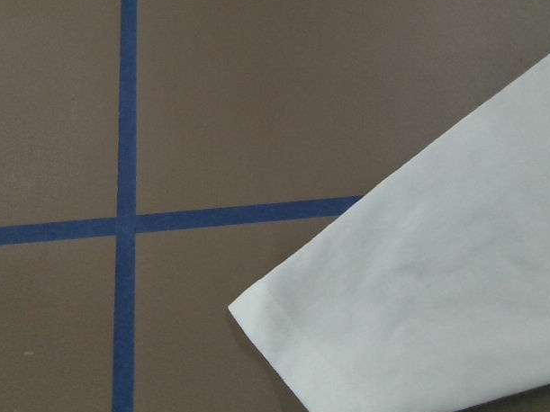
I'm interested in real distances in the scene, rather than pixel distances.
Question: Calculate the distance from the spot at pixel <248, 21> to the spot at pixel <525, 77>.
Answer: about 17.0 cm

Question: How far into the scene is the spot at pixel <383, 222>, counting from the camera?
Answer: about 22.1 cm

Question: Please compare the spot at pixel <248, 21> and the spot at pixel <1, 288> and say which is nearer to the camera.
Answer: the spot at pixel <1, 288>

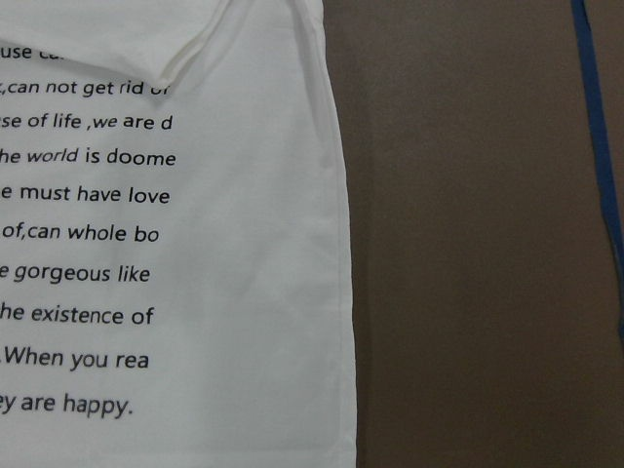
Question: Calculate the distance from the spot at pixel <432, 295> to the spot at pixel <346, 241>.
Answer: about 5.5 cm

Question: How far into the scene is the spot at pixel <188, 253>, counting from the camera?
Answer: about 24.6 cm

